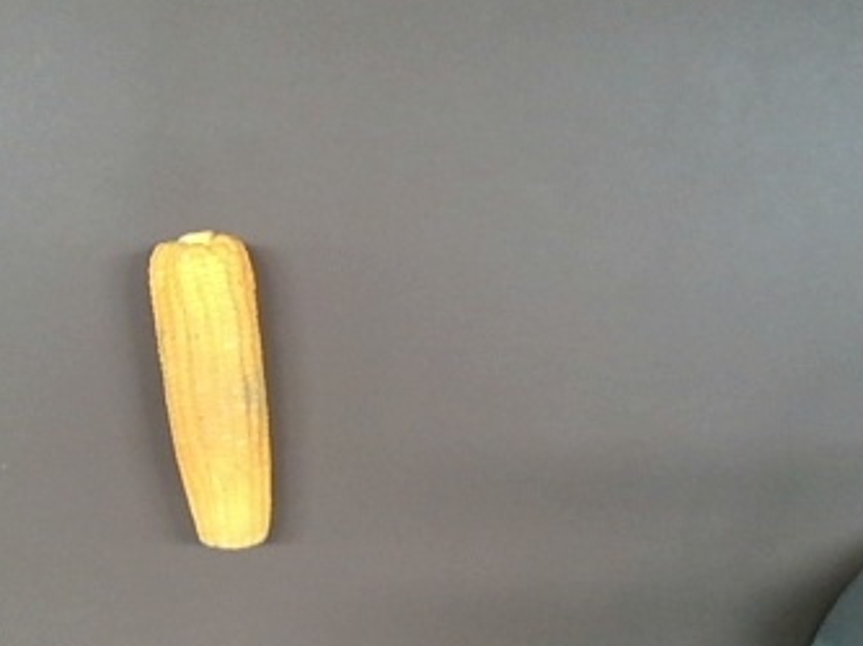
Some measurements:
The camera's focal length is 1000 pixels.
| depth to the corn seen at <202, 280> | 46 centimetres |
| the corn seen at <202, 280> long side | 15 centimetres |
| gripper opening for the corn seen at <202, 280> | 5 centimetres |
